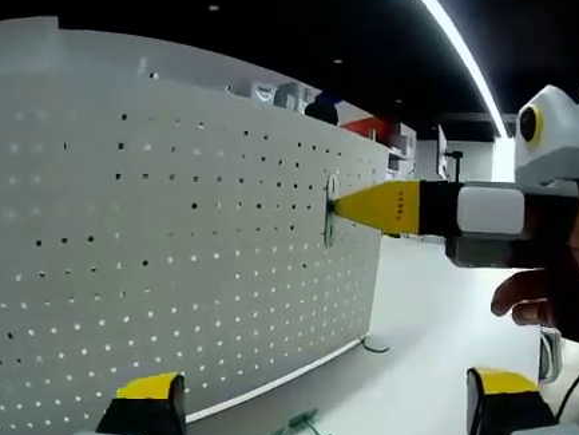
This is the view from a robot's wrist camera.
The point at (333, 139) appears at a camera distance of 38.3cm.
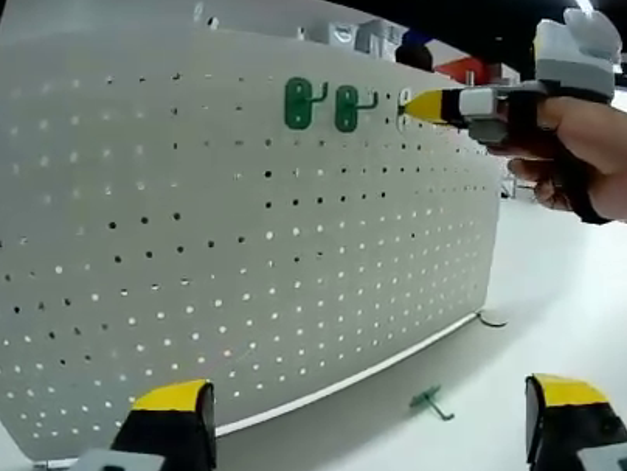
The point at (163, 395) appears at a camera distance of 8.8cm.
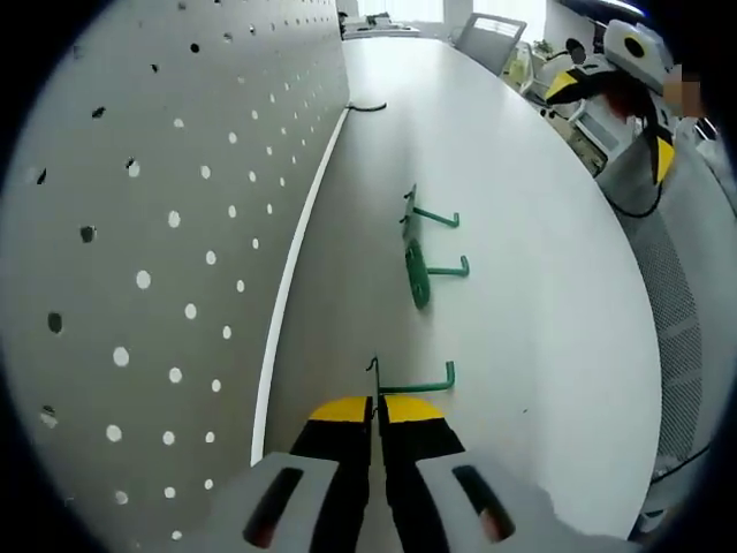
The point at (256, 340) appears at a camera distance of 12.5cm.
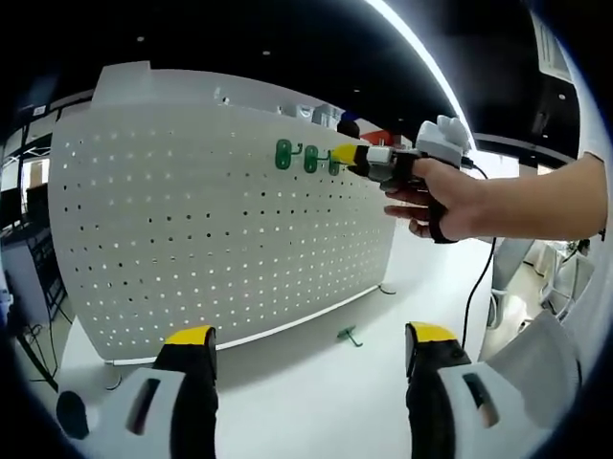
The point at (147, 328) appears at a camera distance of 20.1cm.
